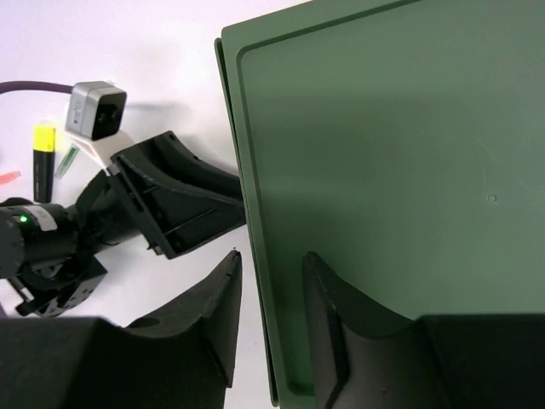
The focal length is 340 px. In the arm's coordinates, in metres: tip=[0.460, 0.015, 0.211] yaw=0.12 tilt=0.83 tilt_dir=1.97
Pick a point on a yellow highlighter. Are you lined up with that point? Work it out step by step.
Yellow highlighter: at (44, 132)
Where the gripper would land if lowered vertically: (274, 256)
Gap right in the picture ≈ -0.382 m
Gap up in the picture ≈ 0.103 m
Picture right, in the arm's axes = (cos(yaw), sin(yaw)) = (cos(0.12), sin(0.12)) = (0.993, 0.120)
Picture up, in the arm's axes = (-sin(yaw), cos(yaw)) = (-0.120, 0.993)
Move = gap right × picture right + gap up × picture up = -0.382 × (0.993, 0.120) + 0.103 × (-0.120, 0.993) = (-0.392, 0.056) m
Target = tip + move = (0.460, 0.015) + (-0.392, 0.056) = (0.068, 0.071) m
Distance to move = √((-0.392)² + 0.056²) = 0.396 m
Lined up (within 0.02 m)? 0.396 ≥ 0.02, so no
